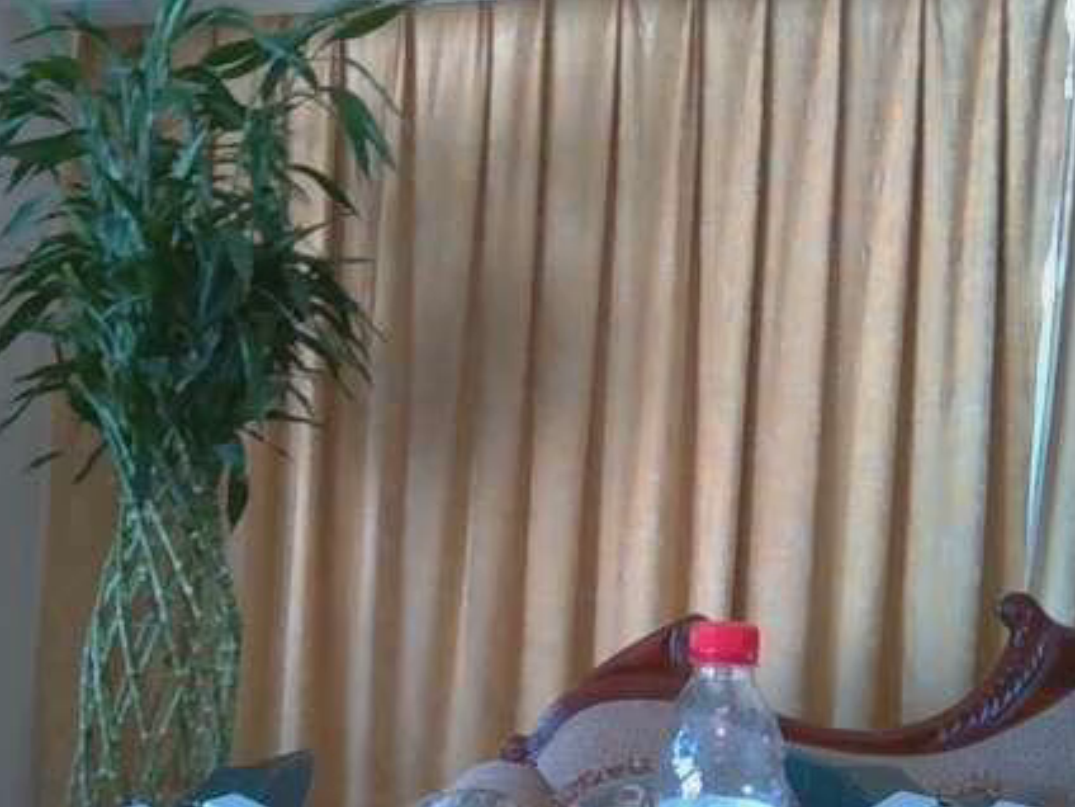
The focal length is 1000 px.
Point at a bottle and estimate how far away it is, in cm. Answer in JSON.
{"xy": [718, 780], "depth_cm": 46.0}
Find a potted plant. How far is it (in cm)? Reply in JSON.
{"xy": [188, 310], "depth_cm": 185.8}
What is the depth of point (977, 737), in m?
1.745
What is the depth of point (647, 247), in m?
2.426
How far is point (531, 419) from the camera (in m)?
2.499
